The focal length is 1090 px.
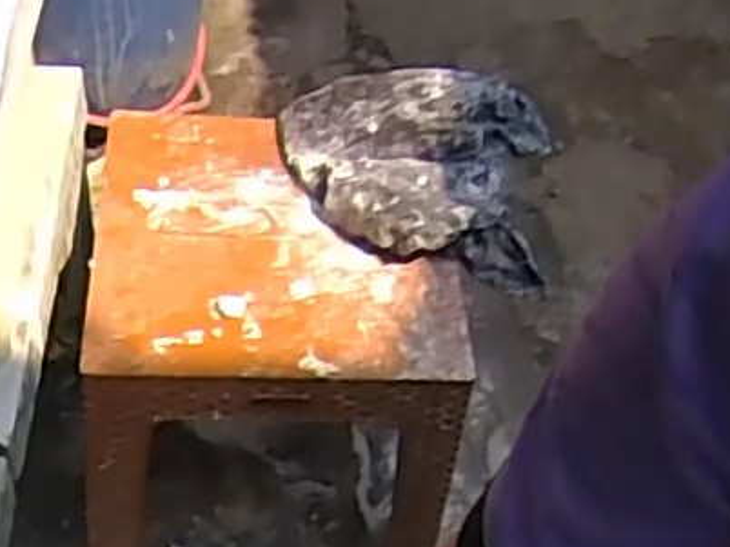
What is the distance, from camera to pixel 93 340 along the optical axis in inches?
48.59

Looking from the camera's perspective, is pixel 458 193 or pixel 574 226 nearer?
pixel 458 193

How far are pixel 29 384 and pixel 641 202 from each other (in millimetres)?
1302

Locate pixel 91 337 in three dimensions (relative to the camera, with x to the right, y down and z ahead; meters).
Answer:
(-0.310, 0.072, 1.238)

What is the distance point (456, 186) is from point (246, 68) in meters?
1.101

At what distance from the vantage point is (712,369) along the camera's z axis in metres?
0.295

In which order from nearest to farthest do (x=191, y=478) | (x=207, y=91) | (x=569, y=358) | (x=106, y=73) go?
(x=569, y=358), (x=191, y=478), (x=106, y=73), (x=207, y=91)

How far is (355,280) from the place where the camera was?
134.2cm

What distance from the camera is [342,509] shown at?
5.354 feet

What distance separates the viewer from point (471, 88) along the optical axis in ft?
4.663

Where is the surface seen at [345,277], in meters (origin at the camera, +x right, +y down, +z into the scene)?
(-0.023, 0.005, 1.343)

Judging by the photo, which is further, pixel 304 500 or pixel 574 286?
pixel 574 286

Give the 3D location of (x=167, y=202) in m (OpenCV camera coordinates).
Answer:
(-0.254, -0.091, 1.413)

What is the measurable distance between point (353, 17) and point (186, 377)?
1.422m

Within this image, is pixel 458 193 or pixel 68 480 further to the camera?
pixel 68 480

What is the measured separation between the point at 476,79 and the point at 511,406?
616 millimetres

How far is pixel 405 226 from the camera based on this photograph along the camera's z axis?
1.330 m

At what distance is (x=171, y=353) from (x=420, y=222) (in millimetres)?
336

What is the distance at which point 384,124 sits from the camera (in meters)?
1.442

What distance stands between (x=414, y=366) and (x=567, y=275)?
2.550 feet

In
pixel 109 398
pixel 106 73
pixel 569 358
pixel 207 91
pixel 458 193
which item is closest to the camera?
pixel 569 358

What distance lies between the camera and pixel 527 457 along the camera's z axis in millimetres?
389

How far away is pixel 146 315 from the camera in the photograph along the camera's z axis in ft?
4.152
